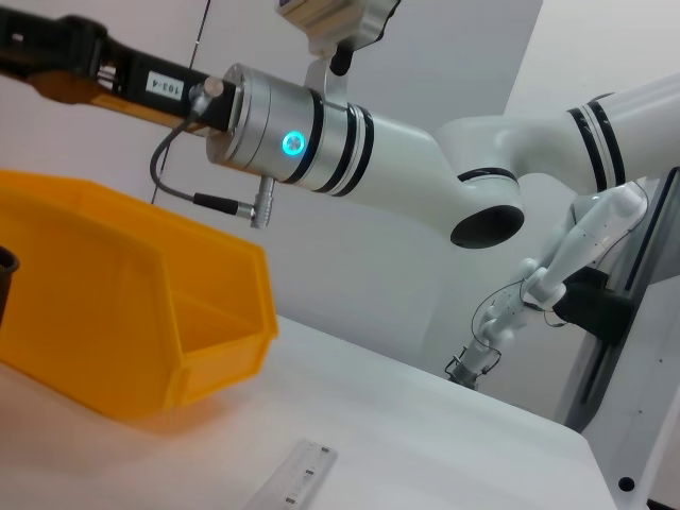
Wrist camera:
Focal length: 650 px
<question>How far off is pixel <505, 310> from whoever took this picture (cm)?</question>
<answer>about 189.1 cm</answer>
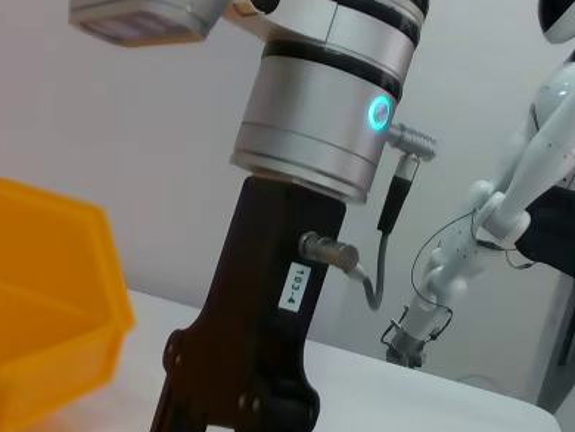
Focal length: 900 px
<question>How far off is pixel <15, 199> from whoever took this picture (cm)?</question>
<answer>about 53.3 cm</answer>
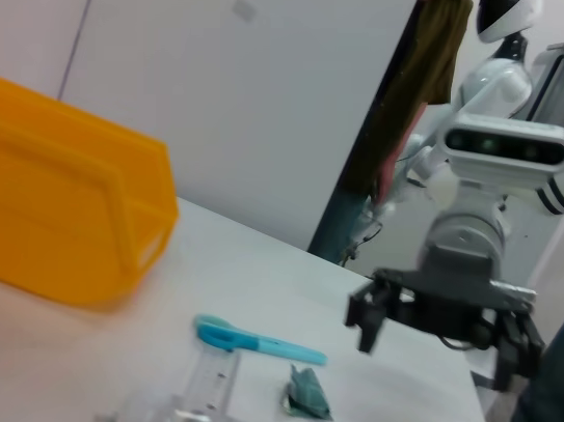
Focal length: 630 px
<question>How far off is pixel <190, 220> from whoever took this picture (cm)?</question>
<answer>about 77.7 cm</answer>
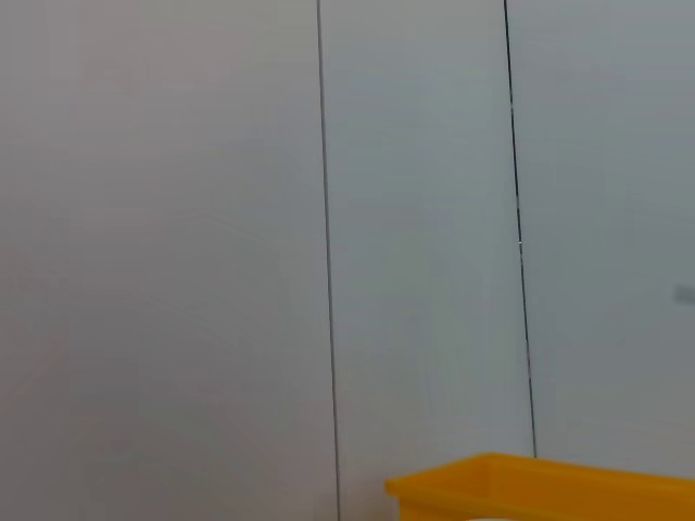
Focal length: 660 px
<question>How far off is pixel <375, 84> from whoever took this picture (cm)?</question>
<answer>about 66.9 cm</answer>
